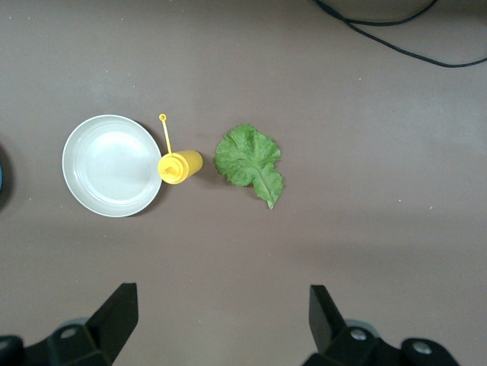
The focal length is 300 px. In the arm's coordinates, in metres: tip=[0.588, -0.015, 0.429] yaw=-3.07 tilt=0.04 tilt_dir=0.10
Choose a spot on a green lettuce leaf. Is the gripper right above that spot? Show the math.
Green lettuce leaf: pixel (250, 162)
Where the gripper would land: (245, 188)
Error right in the image ≈ 0.011 m
Error up in the image ≈ 0.054 m
Image right, in the arm's axes = (cos(yaw), sin(yaw)) = (cos(-3.07), sin(-3.07)) = (-0.997, -0.072)
Image up, in the arm's axes = (-sin(yaw), cos(yaw)) = (0.072, -0.997)
Move = error right × image right + error up × image up = 0.011 × (-0.997, -0.072) + 0.054 × (0.072, -0.997) = (-0.007, -0.055) m
Target = tip + move = (0.588, -0.015) + (-0.007, -0.055) = (0.581, -0.070) m
Distance to move = √((-0.007)² + (-0.055)²) = 0.055 m
Lined up (within 0.02 m)? 0.055 ≥ 0.02, so no
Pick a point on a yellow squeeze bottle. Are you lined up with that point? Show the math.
Yellow squeeze bottle: pixel (179, 165)
Where the gripper would land: (245, 188)
Error right in the image ≈ -0.092 m
Error up in the image ≈ 0.057 m
Image right, in the arm's axes = (cos(yaw), sin(yaw)) = (cos(-3.07), sin(-3.07)) = (-0.997, -0.072)
Image up, in the arm's axes = (-sin(yaw), cos(yaw)) = (0.072, -0.997)
Move = error right × image right + error up × image up = -0.092 × (-0.997, -0.072) + 0.057 × (0.072, -0.997) = (0.096, -0.050) m
Target = tip + move = (0.588, -0.015) + (0.096, -0.050) = (0.684, -0.065) m
Distance to move = √(0.096² + (-0.050)²) = 0.108 m
Lined up (within 0.02 m)? 0.108 ≥ 0.02, so no
